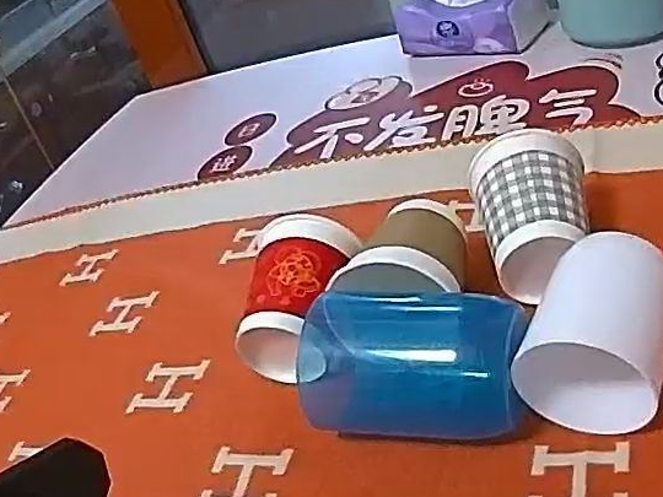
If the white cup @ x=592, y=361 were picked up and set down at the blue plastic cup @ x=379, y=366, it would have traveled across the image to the left.
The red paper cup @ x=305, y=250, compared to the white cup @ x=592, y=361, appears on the left side in the image.
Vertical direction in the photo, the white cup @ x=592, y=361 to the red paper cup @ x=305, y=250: up.
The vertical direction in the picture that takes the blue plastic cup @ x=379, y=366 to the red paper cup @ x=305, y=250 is up.
